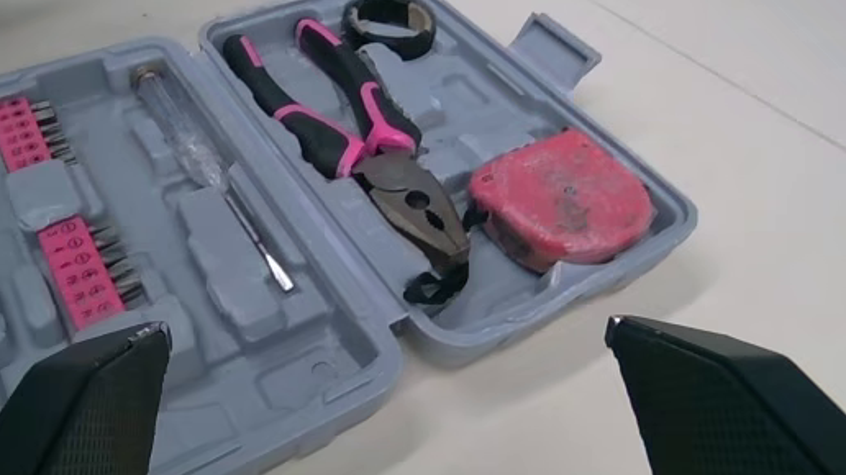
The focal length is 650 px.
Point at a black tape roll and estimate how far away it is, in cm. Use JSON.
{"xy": [384, 9], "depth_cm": 31.8}
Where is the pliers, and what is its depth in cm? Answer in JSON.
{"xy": [410, 197], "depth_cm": 23.8}
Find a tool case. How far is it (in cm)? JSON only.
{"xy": [276, 369], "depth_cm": 19.6}
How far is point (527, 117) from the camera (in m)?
0.273
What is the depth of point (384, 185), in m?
0.239
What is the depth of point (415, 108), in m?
0.270
